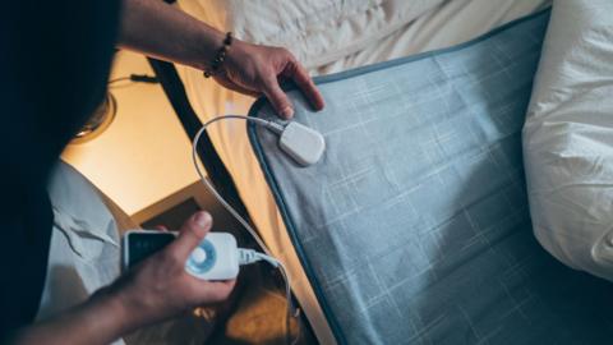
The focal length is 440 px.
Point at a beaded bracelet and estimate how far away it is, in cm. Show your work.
Location: (219, 56)
Edge pixels: (207, 77), (231, 33)
Span in pixels = √((231 - 207)² + (77 - 33)²) = 50 px
Physical span ≈ 6.8 cm
Depth = focal length × physical span / span in pixels = 440 × 6.8 / 50 = 59.8 cm
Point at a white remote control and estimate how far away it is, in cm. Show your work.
Location: (199, 260)
Edge pixels: (123, 243), (238, 261)
Span in pixels = √((238 - 123)² + (261 - 243)²) = 116 px
Physical span ≈ 11.5 cm
Depth = focal length × physical span / span in pixels = 440 × 11.5 / 116 = 43.6 cm
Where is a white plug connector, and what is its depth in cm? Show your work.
Location: (302, 143)
Edge pixels: (275, 130), (321, 156)
Span in pixels = √((321 - 275)² + (156 - 130)²) = 53 px
Physical span ≈ 6.7 cm
Depth = focal length × physical span / span in pixels = 440 × 6.7 / 53 = 55.6 cm
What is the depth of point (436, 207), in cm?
59.3
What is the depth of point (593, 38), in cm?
64.7
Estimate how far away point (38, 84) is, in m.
0.322
